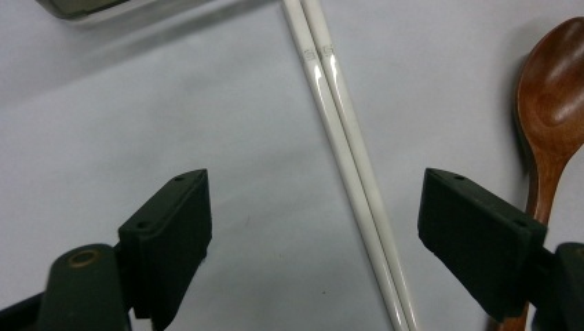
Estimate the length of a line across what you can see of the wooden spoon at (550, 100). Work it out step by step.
True span ~ 8.3 cm
Opposite edges: (550, 32), (550, 213)
Span in pixels = 213 - 32 = 181 px
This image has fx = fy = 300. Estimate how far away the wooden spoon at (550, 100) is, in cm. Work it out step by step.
Distance = focal length * true span / span in pixels = 300 * 8.3 / 181 = 13.8 cm
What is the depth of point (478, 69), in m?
0.150
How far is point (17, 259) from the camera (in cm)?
12.0
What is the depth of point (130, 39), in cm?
13.4
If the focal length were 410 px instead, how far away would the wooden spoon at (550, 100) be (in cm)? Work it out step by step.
Distance = focal length * true span / span in pixels = 410 * 8.3 / 181 = 18.8 cm
